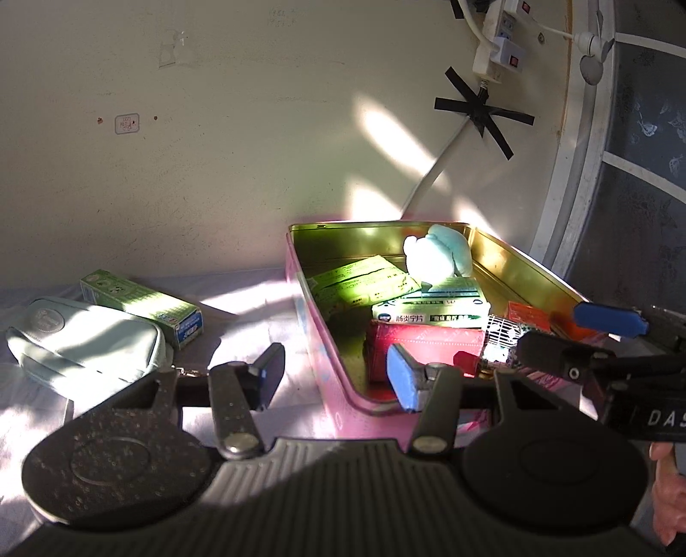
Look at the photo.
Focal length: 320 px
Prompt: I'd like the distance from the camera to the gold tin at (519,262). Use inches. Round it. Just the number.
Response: 16

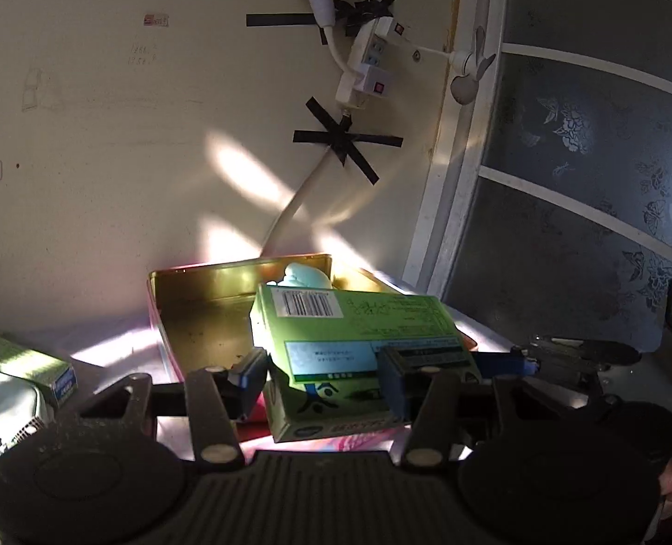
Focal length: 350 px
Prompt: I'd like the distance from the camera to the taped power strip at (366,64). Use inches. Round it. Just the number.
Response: 16

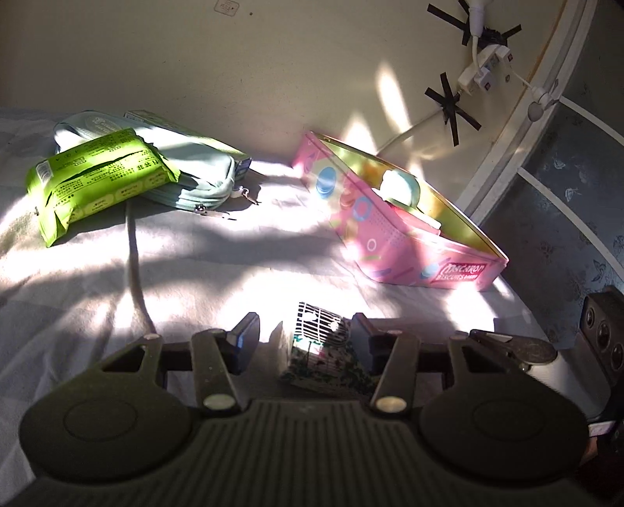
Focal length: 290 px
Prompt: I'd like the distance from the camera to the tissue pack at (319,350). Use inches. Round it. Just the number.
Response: 6

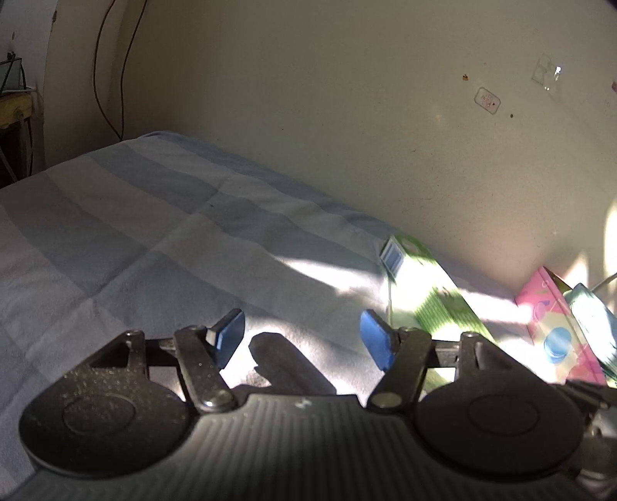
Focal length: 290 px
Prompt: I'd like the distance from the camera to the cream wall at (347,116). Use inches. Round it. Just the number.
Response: 13

